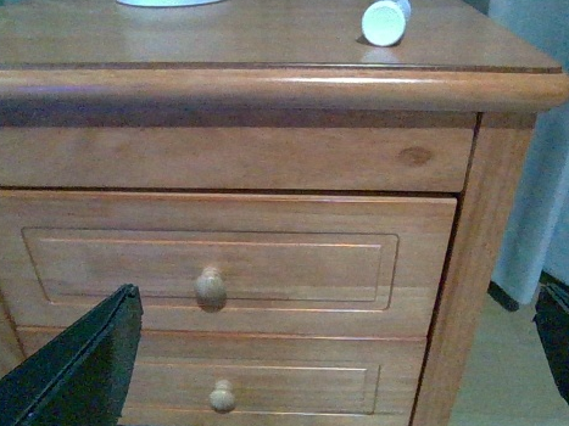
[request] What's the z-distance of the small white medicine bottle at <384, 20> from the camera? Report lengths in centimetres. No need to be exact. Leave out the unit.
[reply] 33
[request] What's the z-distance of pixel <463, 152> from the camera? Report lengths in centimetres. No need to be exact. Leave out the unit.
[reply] 33
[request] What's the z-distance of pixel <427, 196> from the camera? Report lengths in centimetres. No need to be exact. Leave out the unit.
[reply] 36
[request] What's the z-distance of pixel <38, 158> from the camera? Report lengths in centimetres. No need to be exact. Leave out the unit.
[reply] 35
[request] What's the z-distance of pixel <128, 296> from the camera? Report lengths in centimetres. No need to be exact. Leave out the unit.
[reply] 10
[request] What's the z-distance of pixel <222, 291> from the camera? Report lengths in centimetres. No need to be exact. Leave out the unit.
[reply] 41
